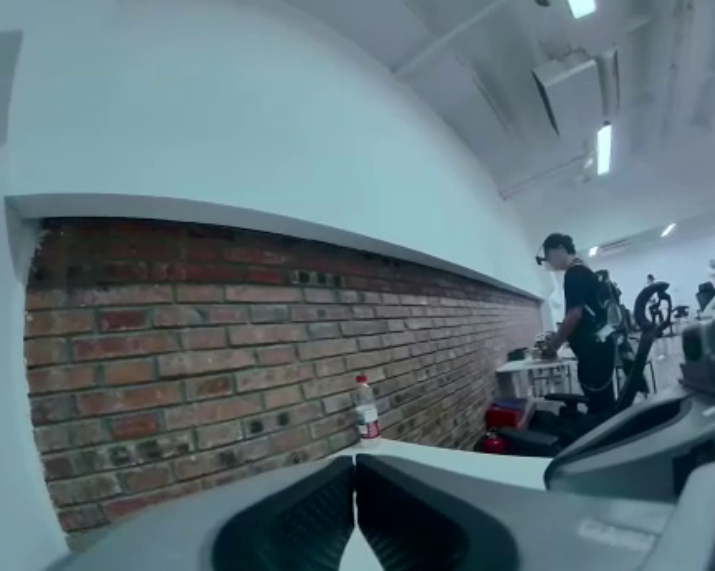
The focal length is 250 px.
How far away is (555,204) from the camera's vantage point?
11.197 feet

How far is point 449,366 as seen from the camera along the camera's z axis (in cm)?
123.0

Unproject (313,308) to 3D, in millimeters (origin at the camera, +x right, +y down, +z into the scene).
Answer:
(-138, 71, 783)

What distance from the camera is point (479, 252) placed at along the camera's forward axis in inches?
65.53

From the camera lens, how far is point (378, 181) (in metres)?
1.02

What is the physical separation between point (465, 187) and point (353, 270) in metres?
1.54

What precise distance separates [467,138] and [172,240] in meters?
3.09

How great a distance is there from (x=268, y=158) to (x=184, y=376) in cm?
61.8

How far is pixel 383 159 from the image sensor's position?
1.12 meters

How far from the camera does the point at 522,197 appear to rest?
11.373 ft

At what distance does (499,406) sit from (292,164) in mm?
1724

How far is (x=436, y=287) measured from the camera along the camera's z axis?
1371 mm

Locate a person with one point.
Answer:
(578, 315)

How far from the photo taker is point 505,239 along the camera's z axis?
2.48 m

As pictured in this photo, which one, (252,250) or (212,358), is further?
(252,250)

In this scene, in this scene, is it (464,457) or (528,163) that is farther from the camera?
(528,163)

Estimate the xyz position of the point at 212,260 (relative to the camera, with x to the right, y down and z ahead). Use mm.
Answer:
(-381, -78, 616)
